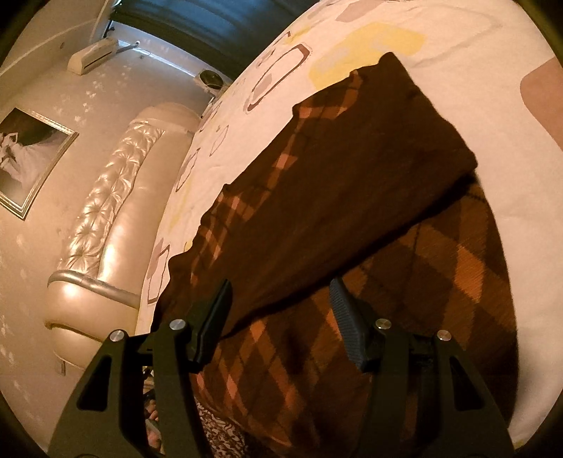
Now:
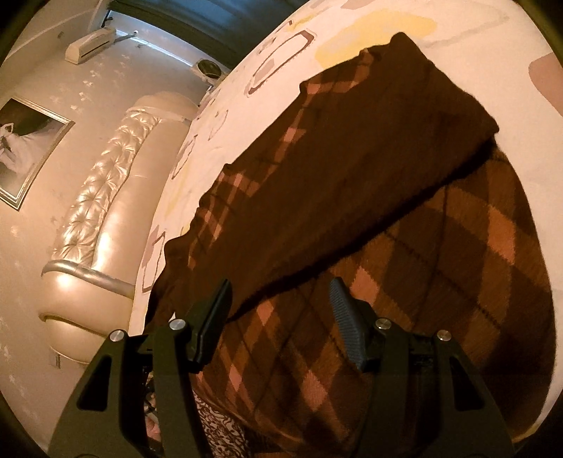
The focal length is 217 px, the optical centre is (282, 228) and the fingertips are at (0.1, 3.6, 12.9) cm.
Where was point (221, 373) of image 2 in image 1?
[220, 383]
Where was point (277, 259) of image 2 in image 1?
[267, 283]
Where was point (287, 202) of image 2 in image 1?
[277, 230]
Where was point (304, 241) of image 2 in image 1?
[289, 271]
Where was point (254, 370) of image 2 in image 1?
[247, 380]
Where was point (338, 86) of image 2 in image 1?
[327, 111]
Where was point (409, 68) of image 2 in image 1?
[394, 94]
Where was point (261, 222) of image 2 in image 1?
[255, 247]
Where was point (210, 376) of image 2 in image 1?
[211, 385]
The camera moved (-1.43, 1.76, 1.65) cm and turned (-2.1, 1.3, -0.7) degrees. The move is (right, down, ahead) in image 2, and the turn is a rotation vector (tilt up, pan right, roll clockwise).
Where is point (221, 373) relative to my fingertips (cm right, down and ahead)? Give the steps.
Match in image 1: (220, 383)
Lens distortion: too large to triangulate
Estimated depth: about 18.1 cm
Right of the camera: about -6.3 cm
Down from the camera: about 14.9 cm
Offset = (right, down, depth) - fingertips = (-6.3, 14.9, 18.1) - (0.1, 3.6, 12.9) = (-6.4, 11.3, 5.2) cm
Between the fingers? no
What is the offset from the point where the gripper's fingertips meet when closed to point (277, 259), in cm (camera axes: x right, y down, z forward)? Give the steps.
Match in image 1: (267, 283)
Lens distortion: too large to triangulate
Estimated depth: about 16.9 cm
Right of the camera = (x - centre x) * depth / focal length = (277 - 282) * 16.9 / 217 = -0.4 cm
Down from the camera = (y - centre y) * depth / focal length = (259 - 228) * 16.9 / 217 = 2.4 cm
Offset = (right, down, depth) - fingertips = (-0.4, 2.4, 16.9) - (0.1, 3.6, 12.9) = (-0.5, -1.2, 4.0) cm
Between the fingers? no
